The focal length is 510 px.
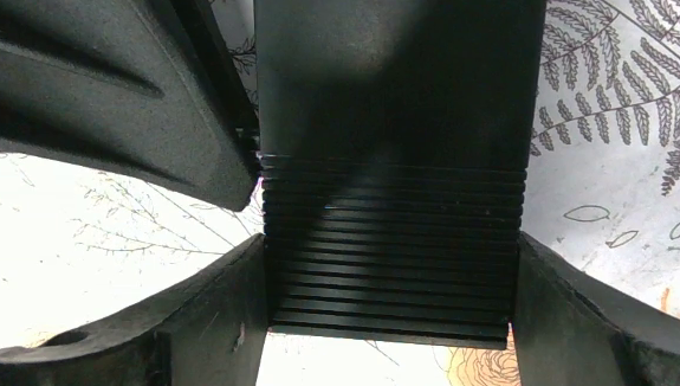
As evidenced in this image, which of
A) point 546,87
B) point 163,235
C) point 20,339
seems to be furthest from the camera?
point 20,339

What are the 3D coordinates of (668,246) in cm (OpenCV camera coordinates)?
(9.6, 1.6, 14.0)

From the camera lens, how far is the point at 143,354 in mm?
73

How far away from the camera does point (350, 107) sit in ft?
0.388

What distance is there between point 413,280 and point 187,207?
83 mm

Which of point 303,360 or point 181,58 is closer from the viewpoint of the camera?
point 181,58

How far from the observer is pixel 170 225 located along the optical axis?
0.584ft

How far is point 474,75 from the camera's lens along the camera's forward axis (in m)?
0.109

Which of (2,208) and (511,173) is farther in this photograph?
(2,208)

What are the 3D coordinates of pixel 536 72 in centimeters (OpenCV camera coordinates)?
(4.3, -2.6, 10.7)

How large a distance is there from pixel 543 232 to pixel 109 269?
0.149 meters

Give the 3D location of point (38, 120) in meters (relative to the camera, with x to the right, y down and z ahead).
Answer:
(-0.070, -0.017, 0.127)

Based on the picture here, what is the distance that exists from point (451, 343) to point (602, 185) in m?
0.062

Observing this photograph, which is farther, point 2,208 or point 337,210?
point 2,208

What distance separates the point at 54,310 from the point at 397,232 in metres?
0.146

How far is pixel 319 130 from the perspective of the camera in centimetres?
12.2

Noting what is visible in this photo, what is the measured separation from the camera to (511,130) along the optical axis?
0.366 ft

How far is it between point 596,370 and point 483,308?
0.053 m

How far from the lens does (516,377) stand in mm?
167

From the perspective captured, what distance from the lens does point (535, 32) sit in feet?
0.340

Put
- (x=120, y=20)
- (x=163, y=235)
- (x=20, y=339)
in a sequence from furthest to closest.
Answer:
(x=20, y=339) > (x=163, y=235) > (x=120, y=20)

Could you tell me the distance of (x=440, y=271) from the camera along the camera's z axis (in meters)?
0.128

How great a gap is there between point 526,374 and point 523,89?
0.065 m
